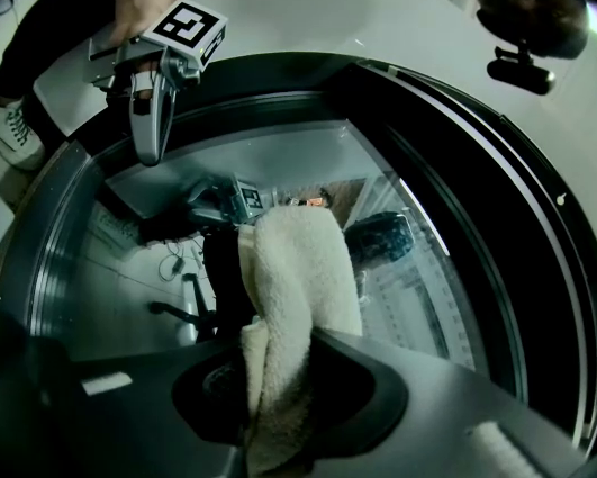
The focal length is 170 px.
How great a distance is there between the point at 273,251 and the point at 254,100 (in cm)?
40.1

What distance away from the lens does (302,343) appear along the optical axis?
85 mm

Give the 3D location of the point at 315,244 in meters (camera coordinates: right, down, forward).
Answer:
(0.010, 0.003, 0.104)

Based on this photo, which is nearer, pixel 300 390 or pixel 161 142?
pixel 300 390

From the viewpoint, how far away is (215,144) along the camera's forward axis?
0.398 meters

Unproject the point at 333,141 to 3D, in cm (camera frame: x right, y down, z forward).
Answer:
(11.2, -31.3, 49.9)

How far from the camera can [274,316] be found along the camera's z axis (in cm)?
8.7

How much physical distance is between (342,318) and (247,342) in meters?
0.058

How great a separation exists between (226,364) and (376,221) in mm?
573

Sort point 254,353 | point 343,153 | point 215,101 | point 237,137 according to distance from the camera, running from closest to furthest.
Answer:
1. point 254,353
2. point 215,101
3. point 237,137
4. point 343,153

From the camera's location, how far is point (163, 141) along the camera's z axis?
0.525ft

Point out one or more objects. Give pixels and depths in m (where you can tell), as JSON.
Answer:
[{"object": "cloth", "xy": [297, 281], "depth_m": 0.097}, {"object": "glass", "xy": [439, 295]}]

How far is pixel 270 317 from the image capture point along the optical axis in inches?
3.39

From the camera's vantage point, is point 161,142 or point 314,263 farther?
point 161,142

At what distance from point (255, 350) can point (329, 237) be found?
77 millimetres

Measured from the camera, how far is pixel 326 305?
9.9 centimetres

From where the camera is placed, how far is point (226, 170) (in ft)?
1.644

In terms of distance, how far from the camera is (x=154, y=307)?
57.9cm
